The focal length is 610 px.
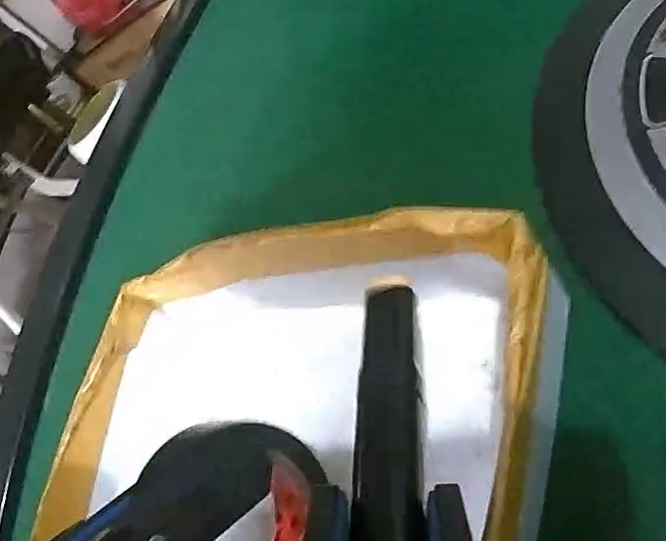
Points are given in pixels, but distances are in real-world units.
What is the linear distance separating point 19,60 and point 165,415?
1692 mm

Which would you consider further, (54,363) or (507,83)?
(54,363)

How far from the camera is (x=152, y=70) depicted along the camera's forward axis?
447 millimetres

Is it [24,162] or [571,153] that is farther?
[24,162]

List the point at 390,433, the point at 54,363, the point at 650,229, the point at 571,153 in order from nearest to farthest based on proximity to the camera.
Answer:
the point at 390,433, the point at 650,229, the point at 571,153, the point at 54,363

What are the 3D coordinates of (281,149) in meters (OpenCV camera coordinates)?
(-0.025, -0.058, 0.288)

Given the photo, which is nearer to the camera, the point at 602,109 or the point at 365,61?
the point at 602,109

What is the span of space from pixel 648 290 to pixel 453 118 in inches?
4.33

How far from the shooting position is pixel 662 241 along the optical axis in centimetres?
15.7

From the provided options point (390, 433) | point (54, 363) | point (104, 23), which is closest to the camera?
point (390, 433)

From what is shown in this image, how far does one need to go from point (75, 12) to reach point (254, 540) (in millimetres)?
2652

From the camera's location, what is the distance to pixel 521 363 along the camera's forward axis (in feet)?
0.406

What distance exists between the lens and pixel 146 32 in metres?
2.187

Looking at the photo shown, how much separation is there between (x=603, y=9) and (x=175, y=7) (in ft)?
1.339

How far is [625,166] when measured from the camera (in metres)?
0.176

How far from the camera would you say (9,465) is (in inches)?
11.90

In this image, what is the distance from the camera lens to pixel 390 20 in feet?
0.963

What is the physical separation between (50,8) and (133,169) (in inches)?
107.85

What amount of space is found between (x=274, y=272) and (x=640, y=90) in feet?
0.463

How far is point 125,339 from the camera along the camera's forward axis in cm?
24.7

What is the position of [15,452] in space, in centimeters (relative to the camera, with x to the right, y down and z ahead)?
(-18.7, 9.9, 30.5)

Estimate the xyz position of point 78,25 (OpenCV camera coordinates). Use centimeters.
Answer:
(-111.7, -108.6, 231.6)

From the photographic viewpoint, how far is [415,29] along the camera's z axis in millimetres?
277
